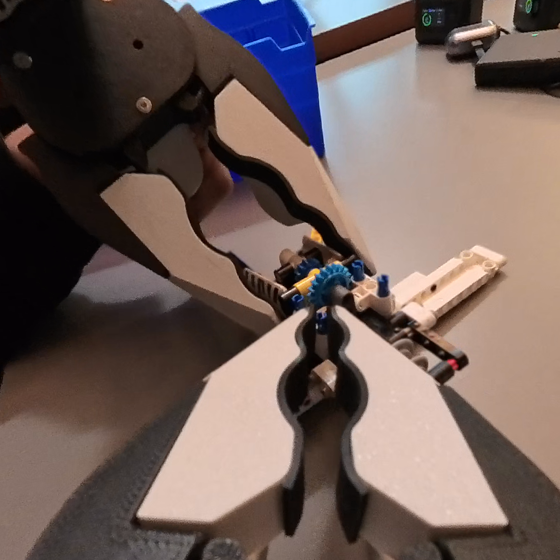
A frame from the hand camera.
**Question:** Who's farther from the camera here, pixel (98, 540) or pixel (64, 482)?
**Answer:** pixel (64, 482)

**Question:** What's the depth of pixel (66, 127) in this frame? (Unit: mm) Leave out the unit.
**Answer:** 167

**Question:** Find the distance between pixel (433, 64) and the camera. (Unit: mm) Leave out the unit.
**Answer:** 496

